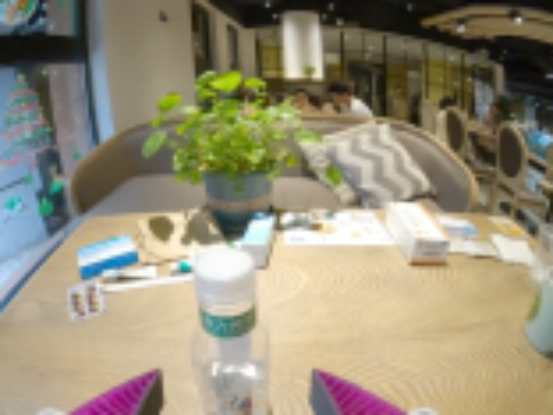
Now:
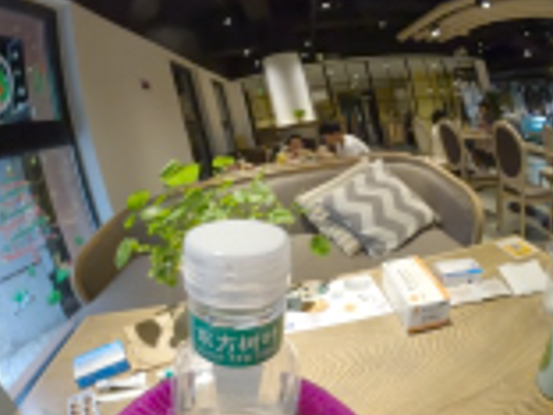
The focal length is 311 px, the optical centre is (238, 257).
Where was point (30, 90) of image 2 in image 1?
[52, 7]
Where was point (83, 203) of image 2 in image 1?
[85, 120]
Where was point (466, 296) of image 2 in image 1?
[461, 248]
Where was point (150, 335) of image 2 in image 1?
[162, 231]
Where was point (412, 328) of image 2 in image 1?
[414, 260]
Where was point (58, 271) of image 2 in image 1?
[52, 183]
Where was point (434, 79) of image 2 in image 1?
[449, 70]
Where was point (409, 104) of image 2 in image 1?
[420, 86]
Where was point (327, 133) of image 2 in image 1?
[336, 92]
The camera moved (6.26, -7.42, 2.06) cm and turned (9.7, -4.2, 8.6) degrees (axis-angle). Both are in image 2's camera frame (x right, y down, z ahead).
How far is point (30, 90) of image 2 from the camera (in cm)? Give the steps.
In image 1: (52, 7)
Lens distortion: too large to triangulate
Depth ~ 118.3 cm
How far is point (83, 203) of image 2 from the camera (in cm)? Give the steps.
In image 1: (85, 120)
Lens distortion: too large to triangulate
Depth ~ 166.6 cm
